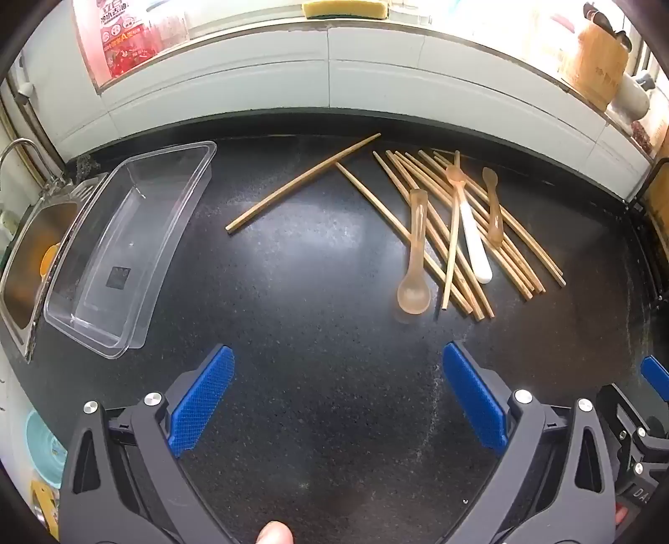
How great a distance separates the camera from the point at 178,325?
0.674 feet

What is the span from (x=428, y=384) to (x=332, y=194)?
0.699 feet

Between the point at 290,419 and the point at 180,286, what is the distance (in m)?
0.16

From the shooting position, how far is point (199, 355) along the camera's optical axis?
0.19m

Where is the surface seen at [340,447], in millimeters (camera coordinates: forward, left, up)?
(162, -5, -132)

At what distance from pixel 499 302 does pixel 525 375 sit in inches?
3.08

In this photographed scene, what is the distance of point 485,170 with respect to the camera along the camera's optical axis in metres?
0.28

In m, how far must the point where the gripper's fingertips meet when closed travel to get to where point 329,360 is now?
0.07

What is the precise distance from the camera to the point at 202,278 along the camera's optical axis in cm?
22.9

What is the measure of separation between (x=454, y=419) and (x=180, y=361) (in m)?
0.24

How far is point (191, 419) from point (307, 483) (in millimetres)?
136

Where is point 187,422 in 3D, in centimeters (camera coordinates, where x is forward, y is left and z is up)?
(6.8, 5.1, -5.2)

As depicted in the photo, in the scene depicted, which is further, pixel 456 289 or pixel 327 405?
pixel 456 289

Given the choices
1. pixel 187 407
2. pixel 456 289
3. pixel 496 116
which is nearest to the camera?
pixel 187 407

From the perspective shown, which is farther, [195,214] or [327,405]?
[195,214]

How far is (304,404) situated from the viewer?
0.18 meters

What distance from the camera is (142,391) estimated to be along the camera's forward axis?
173 mm

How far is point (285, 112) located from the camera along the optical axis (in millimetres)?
299

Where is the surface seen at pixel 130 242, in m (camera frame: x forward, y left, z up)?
(0.249, 0.258, 0.039)

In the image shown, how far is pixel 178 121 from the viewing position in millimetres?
322

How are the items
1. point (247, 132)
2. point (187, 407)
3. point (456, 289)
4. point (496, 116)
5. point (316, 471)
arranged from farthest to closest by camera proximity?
point (247, 132) → point (496, 116) → point (456, 289) → point (316, 471) → point (187, 407)

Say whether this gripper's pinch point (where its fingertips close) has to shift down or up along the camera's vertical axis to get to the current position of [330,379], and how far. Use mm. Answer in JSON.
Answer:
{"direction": "down", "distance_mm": 48}

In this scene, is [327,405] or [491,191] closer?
[327,405]

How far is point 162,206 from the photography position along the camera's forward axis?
27.5cm

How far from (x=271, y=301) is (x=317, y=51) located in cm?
28.7

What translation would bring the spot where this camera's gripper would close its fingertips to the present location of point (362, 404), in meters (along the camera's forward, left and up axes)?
(0.048, -0.022, -0.066)

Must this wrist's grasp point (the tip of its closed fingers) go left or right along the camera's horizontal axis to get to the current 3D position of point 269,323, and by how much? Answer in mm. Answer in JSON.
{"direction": "left", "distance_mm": 54}
